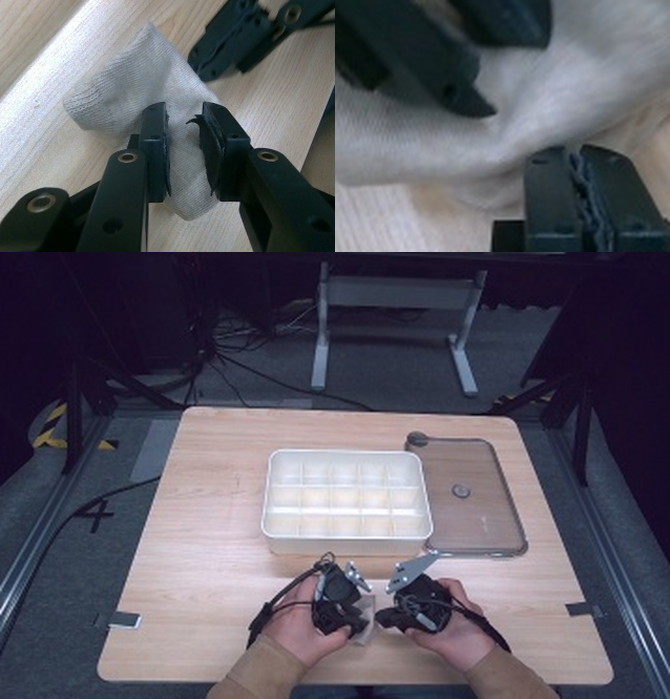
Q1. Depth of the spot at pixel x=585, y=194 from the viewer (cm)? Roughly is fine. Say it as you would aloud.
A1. eight centimetres

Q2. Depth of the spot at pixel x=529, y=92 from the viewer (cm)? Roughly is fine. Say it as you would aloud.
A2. ten centimetres

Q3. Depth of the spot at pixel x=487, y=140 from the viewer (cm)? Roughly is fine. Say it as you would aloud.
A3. ten centimetres

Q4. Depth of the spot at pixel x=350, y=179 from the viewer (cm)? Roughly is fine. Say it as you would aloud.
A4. eleven centimetres

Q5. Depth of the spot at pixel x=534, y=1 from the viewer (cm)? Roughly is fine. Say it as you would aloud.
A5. ten centimetres

